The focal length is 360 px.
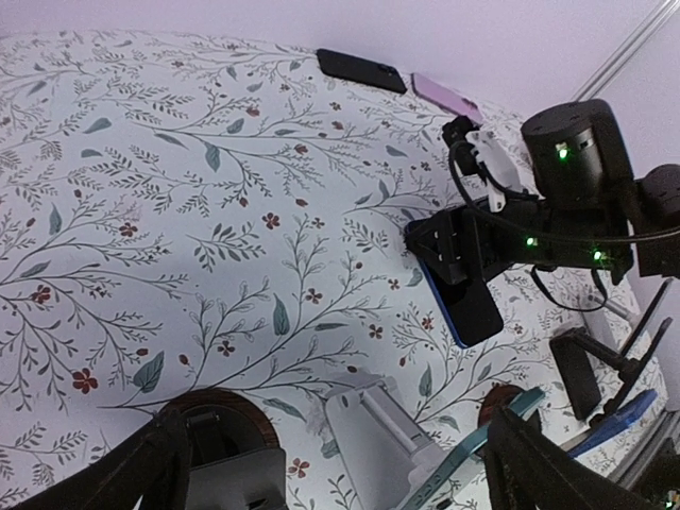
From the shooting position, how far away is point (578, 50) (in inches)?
22.44

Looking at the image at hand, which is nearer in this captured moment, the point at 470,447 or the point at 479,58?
the point at 470,447

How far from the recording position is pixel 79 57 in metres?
0.332

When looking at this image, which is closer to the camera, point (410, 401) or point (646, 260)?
point (646, 260)

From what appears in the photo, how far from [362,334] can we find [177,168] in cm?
22.7

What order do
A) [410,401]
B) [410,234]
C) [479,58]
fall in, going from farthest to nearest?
[479,58] → [410,234] → [410,401]

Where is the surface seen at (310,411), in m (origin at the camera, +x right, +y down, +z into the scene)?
(-0.019, 0.122, 0.254)

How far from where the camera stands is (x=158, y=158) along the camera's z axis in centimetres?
31.0

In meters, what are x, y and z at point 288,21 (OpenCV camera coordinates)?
(-0.071, -0.335, 0.458)

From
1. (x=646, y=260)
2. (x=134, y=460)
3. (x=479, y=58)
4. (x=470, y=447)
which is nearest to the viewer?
(x=134, y=460)

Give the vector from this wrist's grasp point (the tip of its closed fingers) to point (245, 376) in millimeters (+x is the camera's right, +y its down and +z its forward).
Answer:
(-67, 41, 155)

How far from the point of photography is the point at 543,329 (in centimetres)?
39.8

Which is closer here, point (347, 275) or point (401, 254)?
point (347, 275)

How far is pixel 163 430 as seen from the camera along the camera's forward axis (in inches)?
3.09

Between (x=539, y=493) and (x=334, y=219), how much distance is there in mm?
309

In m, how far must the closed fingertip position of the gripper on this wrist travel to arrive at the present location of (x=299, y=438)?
0.172

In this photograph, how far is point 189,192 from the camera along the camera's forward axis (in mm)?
306

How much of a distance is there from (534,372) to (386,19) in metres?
0.538

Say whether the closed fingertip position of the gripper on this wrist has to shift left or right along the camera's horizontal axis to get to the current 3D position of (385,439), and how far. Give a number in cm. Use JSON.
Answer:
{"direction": "right", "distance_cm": 3.7}

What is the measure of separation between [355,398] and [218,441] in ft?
0.330

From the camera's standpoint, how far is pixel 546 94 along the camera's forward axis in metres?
0.682

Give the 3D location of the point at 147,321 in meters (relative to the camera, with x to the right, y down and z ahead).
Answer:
(-0.140, 0.053, 0.239)

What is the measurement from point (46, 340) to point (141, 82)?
0.301m

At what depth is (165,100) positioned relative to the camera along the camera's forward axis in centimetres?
34.8

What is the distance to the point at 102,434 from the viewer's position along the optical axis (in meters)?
0.187

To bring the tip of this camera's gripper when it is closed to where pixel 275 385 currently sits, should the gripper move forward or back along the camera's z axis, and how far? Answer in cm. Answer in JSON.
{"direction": "forward", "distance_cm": 16.1}

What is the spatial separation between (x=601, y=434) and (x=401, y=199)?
313mm
